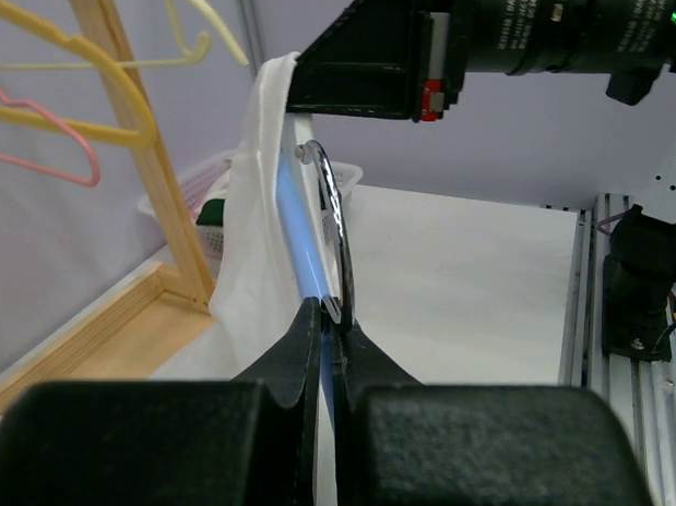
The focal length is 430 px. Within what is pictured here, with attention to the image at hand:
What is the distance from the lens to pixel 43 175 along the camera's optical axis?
609mm

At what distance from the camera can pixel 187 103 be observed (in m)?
0.822

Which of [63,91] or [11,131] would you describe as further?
[63,91]

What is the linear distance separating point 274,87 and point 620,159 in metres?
0.767

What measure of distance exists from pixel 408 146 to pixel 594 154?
35.4 centimetres

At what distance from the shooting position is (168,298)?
2.247 ft

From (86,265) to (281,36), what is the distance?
608 millimetres

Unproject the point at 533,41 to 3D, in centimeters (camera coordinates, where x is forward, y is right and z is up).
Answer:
(20.7, 9.5, 10.3)

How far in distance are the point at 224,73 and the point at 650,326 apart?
2.847 feet

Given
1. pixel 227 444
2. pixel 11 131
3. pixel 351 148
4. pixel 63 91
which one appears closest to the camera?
pixel 227 444

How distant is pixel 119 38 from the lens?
0.417 metres

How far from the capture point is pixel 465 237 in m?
0.742

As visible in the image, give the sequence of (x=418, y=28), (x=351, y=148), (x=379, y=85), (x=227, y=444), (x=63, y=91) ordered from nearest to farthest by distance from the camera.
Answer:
(x=227, y=444)
(x=418, y=28)
(x=379, y=85)
(x=63, y=91)
(x=351, y=148)

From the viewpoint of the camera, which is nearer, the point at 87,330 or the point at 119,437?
the point at 119,437

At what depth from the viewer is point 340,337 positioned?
4.18 inches

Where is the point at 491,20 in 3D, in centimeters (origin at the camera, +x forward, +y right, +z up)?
(20.1, 7.3, 11.0)

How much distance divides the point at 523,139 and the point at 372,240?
1.167 feet

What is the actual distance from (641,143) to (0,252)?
1023 mm

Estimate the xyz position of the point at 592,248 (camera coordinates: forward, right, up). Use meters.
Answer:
(0.692, 0.416, 0.008)

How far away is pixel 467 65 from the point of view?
22.3cm

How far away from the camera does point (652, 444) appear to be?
16.67 inches

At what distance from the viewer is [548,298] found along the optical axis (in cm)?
60.3

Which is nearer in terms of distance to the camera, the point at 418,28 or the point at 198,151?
the point at 418,28
